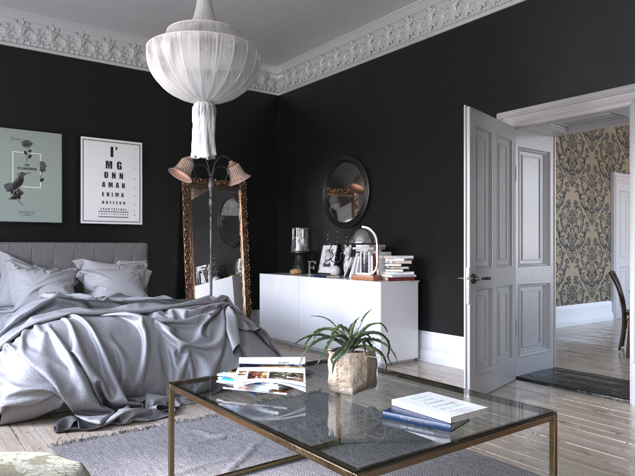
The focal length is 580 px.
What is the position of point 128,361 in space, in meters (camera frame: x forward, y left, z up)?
(4.45, 1.46, -0.96)

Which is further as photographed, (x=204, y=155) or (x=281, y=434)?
(x=204, y=155)

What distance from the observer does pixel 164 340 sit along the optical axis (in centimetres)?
474

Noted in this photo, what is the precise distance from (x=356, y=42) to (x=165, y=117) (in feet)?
8.71

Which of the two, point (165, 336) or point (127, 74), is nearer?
point (165, 336)

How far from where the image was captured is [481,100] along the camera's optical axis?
578cm

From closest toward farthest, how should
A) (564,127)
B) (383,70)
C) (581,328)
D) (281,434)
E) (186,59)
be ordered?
(281,434), (186,59), (564,127), (383,70), (581,328)

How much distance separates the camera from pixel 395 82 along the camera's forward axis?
674 cm

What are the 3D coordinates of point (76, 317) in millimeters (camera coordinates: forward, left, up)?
(4592, 1928, -633)

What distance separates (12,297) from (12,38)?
2.95 meters

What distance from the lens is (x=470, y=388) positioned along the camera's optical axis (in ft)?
15.1

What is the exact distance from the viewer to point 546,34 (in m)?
5.22

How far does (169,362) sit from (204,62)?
2.41m

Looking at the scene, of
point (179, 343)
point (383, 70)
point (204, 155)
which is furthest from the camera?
point (383, 70)

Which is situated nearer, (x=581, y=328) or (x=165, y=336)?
(x=165, y=336)

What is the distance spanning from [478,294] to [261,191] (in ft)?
14.7

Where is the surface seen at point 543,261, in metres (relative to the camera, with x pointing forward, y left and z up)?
(5.84, -2.28, -0.23)

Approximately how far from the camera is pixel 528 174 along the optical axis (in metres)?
5.71

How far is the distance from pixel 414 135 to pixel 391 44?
3.80 ft

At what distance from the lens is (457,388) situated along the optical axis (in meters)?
2.75

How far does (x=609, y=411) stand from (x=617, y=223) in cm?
664

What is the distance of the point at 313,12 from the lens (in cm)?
661

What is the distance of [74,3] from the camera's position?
6337 mm
